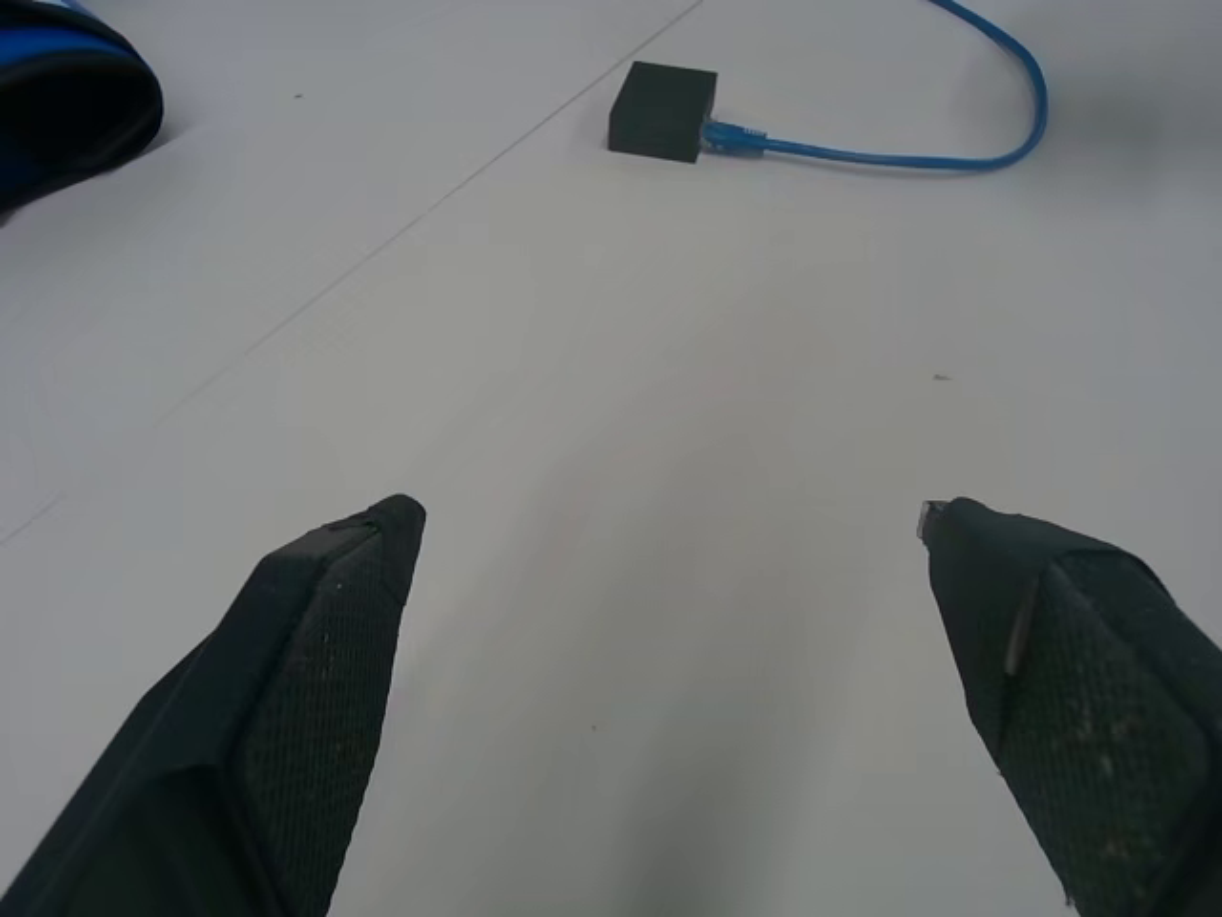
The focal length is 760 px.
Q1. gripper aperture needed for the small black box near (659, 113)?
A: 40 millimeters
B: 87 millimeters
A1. A

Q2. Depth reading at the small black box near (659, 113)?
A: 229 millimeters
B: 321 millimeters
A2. B

